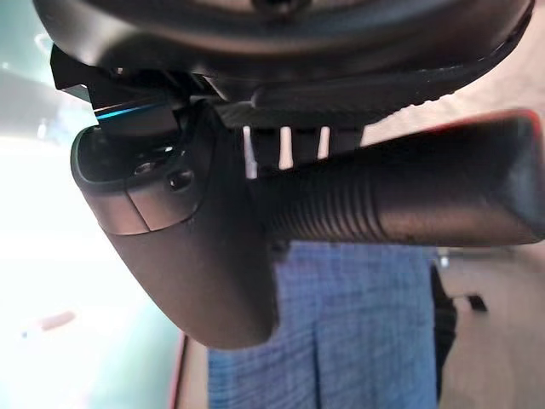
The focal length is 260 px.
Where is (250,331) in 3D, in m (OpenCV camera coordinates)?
(-0.007, 0.041, 0.088)

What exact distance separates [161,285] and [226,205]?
30 mm

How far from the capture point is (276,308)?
93mm

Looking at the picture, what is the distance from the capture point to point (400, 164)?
62 mm

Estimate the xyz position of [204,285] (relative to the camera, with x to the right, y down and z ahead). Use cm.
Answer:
(-1.9, 2.0, 7.2)

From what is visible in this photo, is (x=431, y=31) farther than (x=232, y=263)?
No

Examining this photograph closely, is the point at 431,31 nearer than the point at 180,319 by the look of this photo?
Yes

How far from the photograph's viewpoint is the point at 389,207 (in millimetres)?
62

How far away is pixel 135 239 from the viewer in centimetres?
6.2

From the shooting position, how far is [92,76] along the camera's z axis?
0.053 meters

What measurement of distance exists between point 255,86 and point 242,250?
4.2 centimetres

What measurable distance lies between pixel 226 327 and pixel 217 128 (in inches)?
2.44

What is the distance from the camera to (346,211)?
0.068 meters

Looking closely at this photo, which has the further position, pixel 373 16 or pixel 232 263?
pixel 232 263

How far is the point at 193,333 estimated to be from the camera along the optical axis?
0.086 m

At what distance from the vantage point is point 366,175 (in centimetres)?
6.6

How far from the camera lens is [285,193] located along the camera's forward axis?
78mm

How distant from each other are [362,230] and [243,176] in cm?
3.6

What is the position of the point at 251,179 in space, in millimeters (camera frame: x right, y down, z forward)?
(-7, -12, 88)

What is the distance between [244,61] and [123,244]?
0.050 metres
